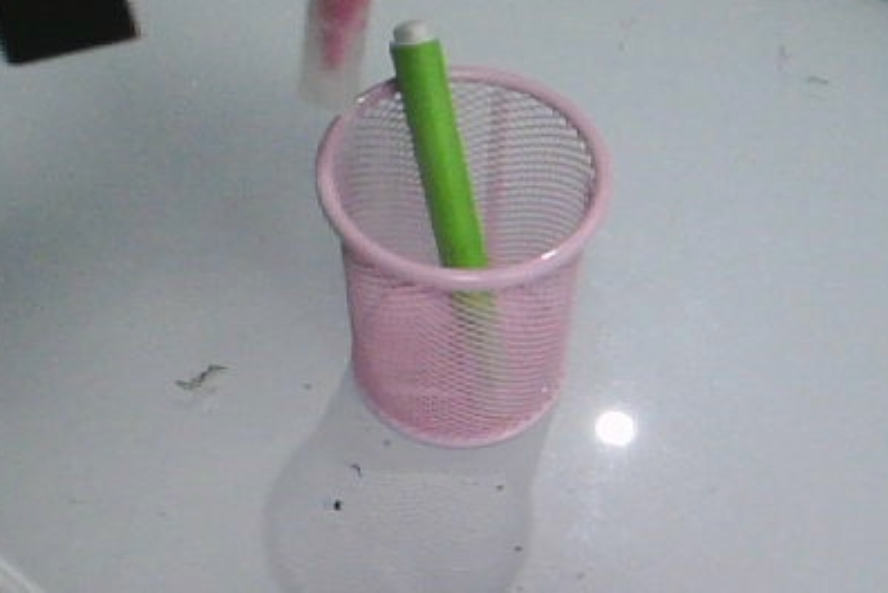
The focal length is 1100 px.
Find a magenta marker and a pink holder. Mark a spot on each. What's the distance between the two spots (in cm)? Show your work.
Magenta marker: pixel (347, 5), depth ≈ 24.7 cm
Pink holder: pixel (457, 356), depth ≈ 35.4 cm
Offset across the image ≈ 7.1 cm
Depth offset = 35.4 - 24.7 = 10.7 cm
Distance = √(offset across the image² + depth offset²) = √(7.1² + 10.7²) = 12.8 cm
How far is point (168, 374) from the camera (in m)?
0.409
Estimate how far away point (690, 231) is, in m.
0.459
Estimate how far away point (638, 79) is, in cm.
50.4
